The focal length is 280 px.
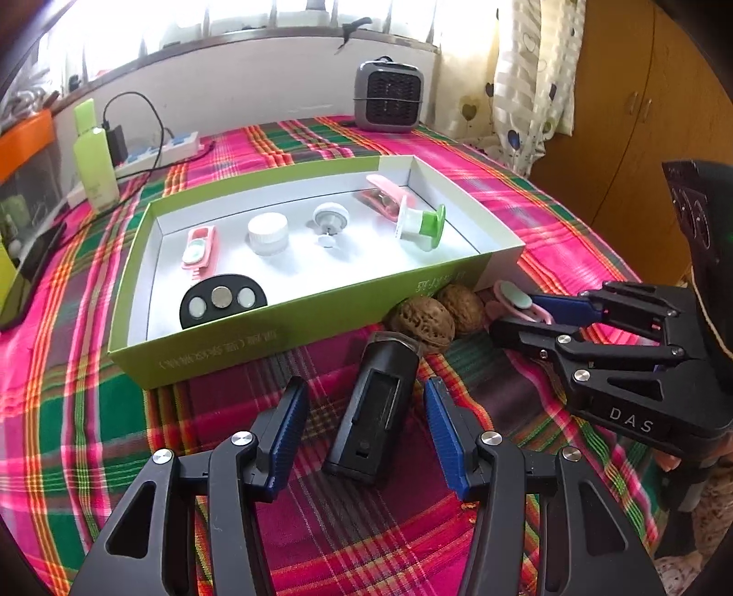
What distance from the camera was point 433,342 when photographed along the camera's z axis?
5.08 inches

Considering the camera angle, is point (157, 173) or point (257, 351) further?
point (157, 173)

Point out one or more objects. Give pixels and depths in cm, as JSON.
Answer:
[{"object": "white jar", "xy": [268, 234], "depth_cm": 16.6}, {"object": "black disc", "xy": [223, 300], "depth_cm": 11.9}, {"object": "pink clip", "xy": [197, 247], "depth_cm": 14.9}, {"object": "green box", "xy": [293, 330], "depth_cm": 12.6}]

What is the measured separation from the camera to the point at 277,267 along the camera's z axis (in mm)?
174

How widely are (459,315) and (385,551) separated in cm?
11.7

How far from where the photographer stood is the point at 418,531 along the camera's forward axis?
3.48 inches

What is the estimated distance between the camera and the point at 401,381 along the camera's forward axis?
0.374 ft

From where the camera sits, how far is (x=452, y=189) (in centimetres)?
20.7

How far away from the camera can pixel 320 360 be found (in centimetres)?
13.8

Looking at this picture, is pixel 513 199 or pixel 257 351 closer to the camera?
pixel 257 351

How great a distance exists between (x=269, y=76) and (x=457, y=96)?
1.529 ft

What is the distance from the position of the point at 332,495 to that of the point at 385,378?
5.4 centimetres

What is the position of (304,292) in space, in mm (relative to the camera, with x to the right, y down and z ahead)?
(-36, -11, 163)

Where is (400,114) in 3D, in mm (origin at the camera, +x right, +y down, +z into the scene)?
(58, -334, 391)

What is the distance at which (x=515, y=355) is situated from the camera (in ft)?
0.486

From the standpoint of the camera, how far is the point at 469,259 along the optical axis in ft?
0.470

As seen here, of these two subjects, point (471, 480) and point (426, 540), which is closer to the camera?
point (471, 480)

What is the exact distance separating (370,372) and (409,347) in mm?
22
